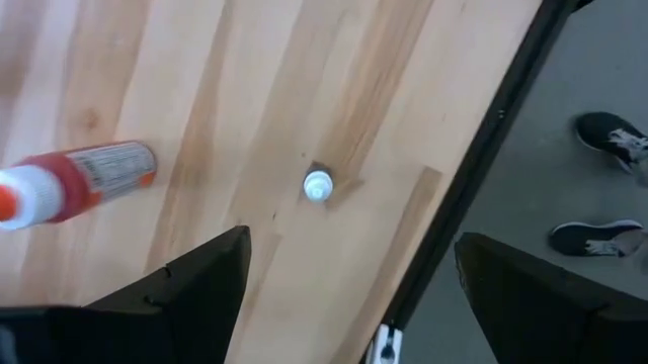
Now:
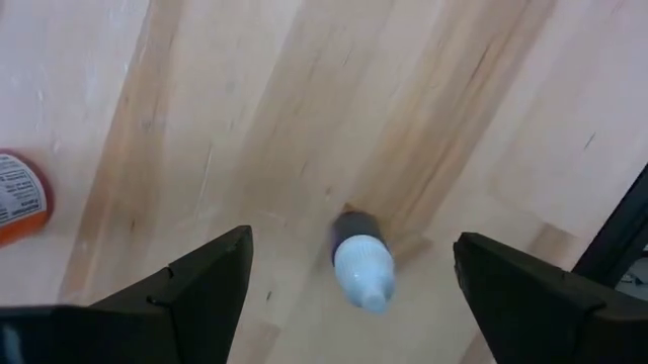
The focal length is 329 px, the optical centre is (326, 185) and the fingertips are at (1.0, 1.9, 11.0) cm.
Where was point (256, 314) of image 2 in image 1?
[267, 228]
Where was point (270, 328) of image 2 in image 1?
[276, 235]
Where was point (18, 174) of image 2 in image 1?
[140, 152]
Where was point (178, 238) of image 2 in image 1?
[222, 186]
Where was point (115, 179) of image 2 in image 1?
[189, 154]
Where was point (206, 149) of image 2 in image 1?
[236, 137]
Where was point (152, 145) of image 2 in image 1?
[208, 134]
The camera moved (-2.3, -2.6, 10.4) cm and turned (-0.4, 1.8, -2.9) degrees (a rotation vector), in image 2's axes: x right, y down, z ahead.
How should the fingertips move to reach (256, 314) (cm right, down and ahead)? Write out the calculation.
Match in image 1: (267, 228)
Lens distortion: small
Without the rotation = (267, 228) rotated by (0.4, -1.8, 2.9) degrees = (254, 223)
Parallax in y = 223 - 314 = -91 px
Pixels from centre = 223 - 185 = 38 px
Depth = (focal length × move down - pixels from centre × move ahead) / parallax = (329 × (-2.6) - 38 × 10.4) / (-91) = (-855.4 - 395.2) / (-91) = -1250.6 / (-91) = 13.7 cm
Right of the camera = (x - centre x) × depth / focal length = (256 - 326) × 13.7 / 329 = -2.9 cm
Down from the camera = (y - centre y) × depth / focal length = (314 - 185) × 13.7 / 329 = 5.4 cm
From the fingertips = (right, down, depth) - fingertips = (-2.9, 5.4, 13.7) - (1.0, 1.9, 11.0) = (-3.9, 3.5, 2.7) cm
Between the fingers? no
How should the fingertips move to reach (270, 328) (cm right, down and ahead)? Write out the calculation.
Match in image 1: (276, 235)
Lens distortion: small
Without the rotation = (276, 235) rotated by (0.4, -1.8, 2.9) degrees = (263, 230)
Parallax in y = 230 - 328 = -98 px
Pixels from centre = 230 - 185 = 45 px
Depth = (focal length × move down - pixels from centre × move ahead) / parallax = (329 × (-2.6) - 45 × 10.4) / (-98) = (-855.4 - 468) / (-98) = -1323.4 / (-98) = 13.5 cm
Right of the camera = (x - centre x) × depth / focal length = (270 - 326) × 13.5 / 329 = -2.3 cm
Down from the camera = (y - centre y) × depth / focal length = (328 - 185) × 13.5 / 329 = 5.9 cm
From the fingertips = (right, down, depth) - fingertips = (-2.3, 5.9, 13.5) - (1.0, 1.9, 11.0) = (-3.3, 4.0, 2.5) cm
Between the fingers? no
